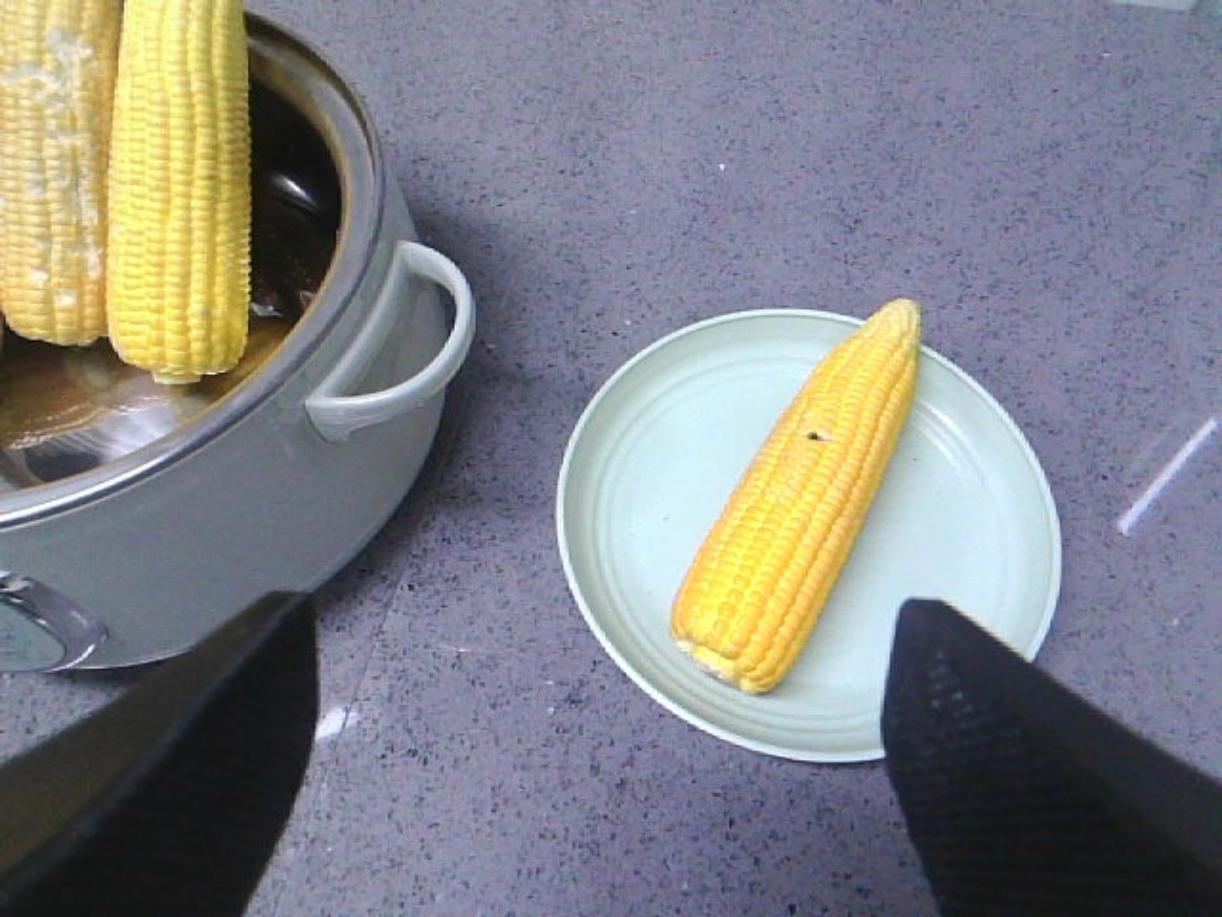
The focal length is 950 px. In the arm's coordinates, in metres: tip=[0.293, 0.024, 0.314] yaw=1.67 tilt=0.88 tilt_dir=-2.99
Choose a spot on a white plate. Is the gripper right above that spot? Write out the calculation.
White plate: pixel (961, 530)
Spot straight below the gripper: (639, 858)
Error right in the image ≈ 0.131 m
Error up in the image ≈ 0.124 m
Image right, in the arm's axes = (cos(yaw), sin(yaw)) = (cos(1.67), sin(1.67)) = (-0.099, 0.995)
Image up, in the arm's axes = (-sin(yaw), cos(yaw)) = (-0.995, -0.099)
Move = error right * image right + error up * image up = 0.131 * (-0.099, 0.995) + 0.124 * (-0.995, -0.099) = (-0.136, 0.118) m
New position = tip + move = (0.293, 0.024) + (-0.136, 0.118) = (0.157, 0.142) m
Distance to move = sqrt((-0.136)^2 + 0.118^2) = 0.180 m
Lined up (within 0.02 m)? 0.180 >= 0.02, so no
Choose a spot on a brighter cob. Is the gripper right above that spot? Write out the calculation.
Brighter cob: pixel (760, 577)
Spot straight below the gripper: (639, 858)
Error right in the image ≈ 0.044 m
Error up in the image ≈ 0.086 m
Image right, in the arm's axes = (cos(yaw), sin(yaw)) = (cos(1.67), sin(1.67)) = (-0.099, 0.995)
Image up, in the arm's axes = (-sin(yaw), cos(yaw)) = (-0.995, -0.099)
Move = error right * image right + error up * image up = 0.044 * (-0.099, 0.995) + 0.086 * (-0.995, -0.099) = (-0.090, 0.035) m
New position = tip + move = (0.293, 0.024) + (-0.090, 0.035) = (0.203, 0.059) m
Distance to move = sqrt((-0.090)^2 + 0.035^2) = 0.097 m
Lined up (within 0.02 m)? 0.097 >= 0.02, so no
